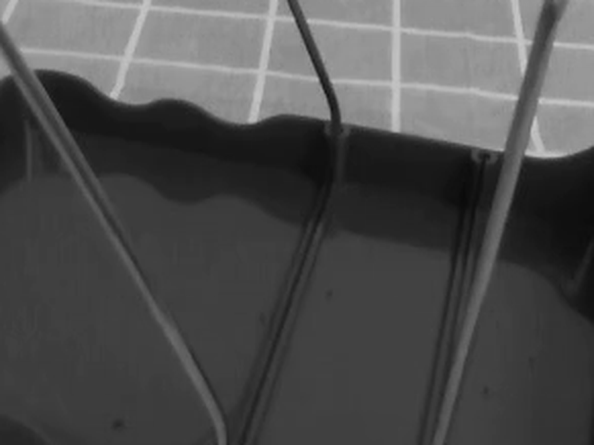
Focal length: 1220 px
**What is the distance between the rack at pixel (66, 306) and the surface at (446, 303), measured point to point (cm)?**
11.2 centimeters

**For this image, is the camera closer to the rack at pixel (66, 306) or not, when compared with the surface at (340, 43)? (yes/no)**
yes

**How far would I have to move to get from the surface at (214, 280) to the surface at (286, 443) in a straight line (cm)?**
6.5 centimeters

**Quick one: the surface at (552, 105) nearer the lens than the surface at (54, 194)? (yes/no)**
no

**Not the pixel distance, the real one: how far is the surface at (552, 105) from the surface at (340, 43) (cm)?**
8.6 centimeters

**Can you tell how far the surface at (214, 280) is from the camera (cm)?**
37.0 centimeters

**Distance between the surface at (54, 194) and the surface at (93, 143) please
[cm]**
2.6 centimeters

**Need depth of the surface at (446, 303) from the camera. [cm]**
36.9 centimeters

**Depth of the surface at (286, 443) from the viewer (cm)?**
32.5 centimeters

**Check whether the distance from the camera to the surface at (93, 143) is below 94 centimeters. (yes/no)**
yes

